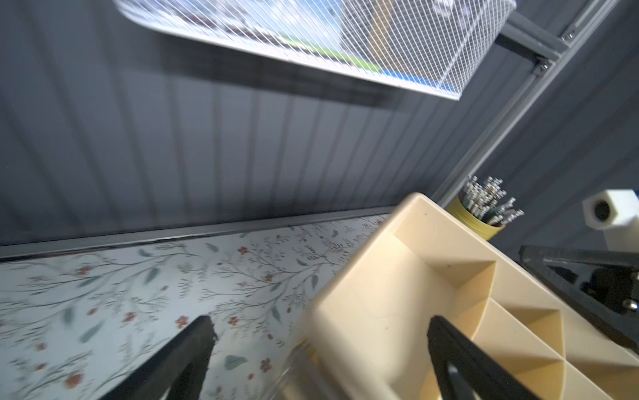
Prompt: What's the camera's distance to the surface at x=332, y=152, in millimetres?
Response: 483

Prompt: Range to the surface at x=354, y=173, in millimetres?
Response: 557

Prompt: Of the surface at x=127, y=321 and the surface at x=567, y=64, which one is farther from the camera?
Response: surface at x=567, y=64

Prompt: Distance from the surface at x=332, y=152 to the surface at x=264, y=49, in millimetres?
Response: 300

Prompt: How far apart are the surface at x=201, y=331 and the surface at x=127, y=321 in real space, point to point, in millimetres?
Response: 349

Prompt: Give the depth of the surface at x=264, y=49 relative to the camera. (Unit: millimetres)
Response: 194

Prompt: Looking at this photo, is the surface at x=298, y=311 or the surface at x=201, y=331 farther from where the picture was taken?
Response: surface at x=298, y=311

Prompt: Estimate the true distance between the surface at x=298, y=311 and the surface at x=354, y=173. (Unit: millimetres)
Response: 316

